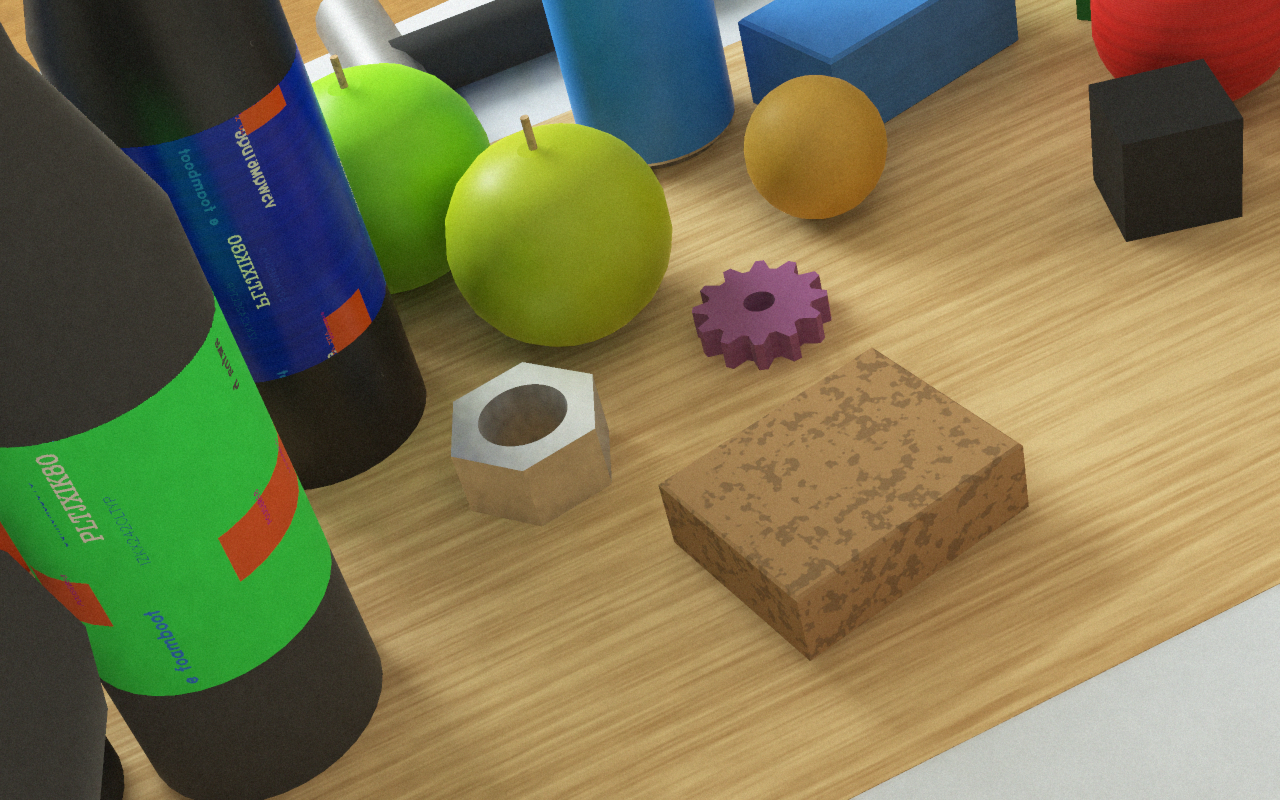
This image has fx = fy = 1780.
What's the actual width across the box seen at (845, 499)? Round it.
A gripper closing on the box seen at (845, 499) needs an opening of about 7 centimeters.
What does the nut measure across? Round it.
Side to side, the width of the nut is about 4 centimeters.
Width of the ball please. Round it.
A gripper closing on the ball needs an opening of about 4 centimeters.
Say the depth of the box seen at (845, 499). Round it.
The photo places the box seen at (845, 499) at a depth of 42 centimeters.
